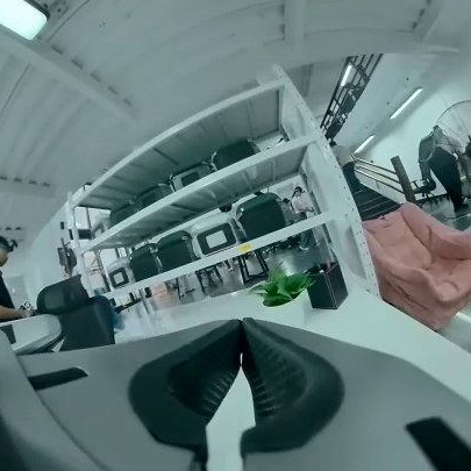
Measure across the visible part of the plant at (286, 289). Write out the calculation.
Actual size ~ 9.0 cm
Edge pixels: (272, 273), (294, 299)
Size in pixels = sqrt((294 - 272)**2 + (299 - 273)**2) = 34 px
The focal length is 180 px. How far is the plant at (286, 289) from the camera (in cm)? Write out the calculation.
Distance from the camera = focal length * actual size / size in pixels = 180 * 9.0 / 34 = 47.6 cm
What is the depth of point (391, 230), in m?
1.13
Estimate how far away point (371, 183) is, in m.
4.41
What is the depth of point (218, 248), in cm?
112.1
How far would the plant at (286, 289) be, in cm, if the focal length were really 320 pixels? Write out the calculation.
Distance from the camera = focal length * actual size / size in pixels = 320 * 9.0 / 34 = 84.7 cm
